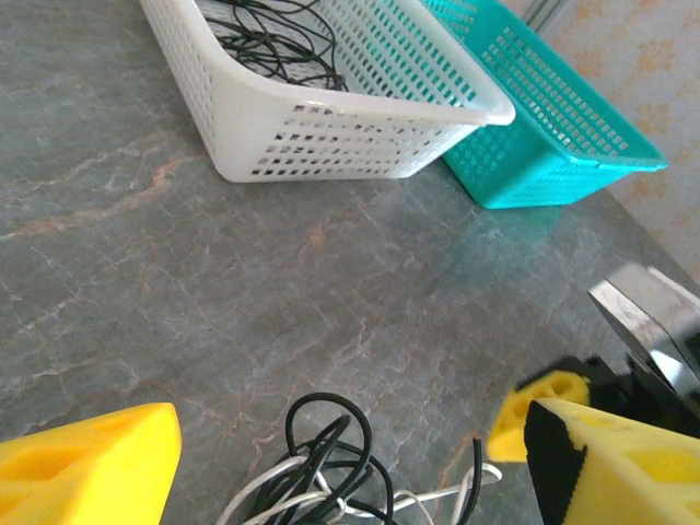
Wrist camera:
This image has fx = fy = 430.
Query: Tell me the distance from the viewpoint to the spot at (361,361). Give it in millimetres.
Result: 268 mm
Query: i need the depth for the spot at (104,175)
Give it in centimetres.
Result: 27 cm
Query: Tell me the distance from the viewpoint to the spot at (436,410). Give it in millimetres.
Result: 270 mm
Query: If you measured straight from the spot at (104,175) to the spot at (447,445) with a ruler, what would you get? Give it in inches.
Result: 11 in
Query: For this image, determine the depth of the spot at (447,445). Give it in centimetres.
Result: 26 cm
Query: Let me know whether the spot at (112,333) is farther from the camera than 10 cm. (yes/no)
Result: Yes
